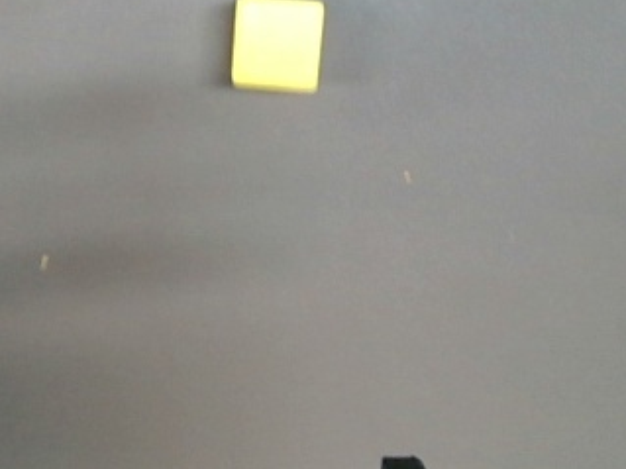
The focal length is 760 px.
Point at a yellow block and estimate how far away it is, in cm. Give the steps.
Pixel: (277, 44)
Opposite edges: (231, 41), (323, 47)
Size in the image = √((323 − 231)² + (47 − 41)²) = 92 px
Actual size ≈ 5.4 cm
Distance from the camera = focal length × actual size ÷ size in the image = 760 × 5.4 ÷ 92 = 44.6 cm
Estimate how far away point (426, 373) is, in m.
0.525
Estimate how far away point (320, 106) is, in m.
0.485
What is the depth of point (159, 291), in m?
0.515
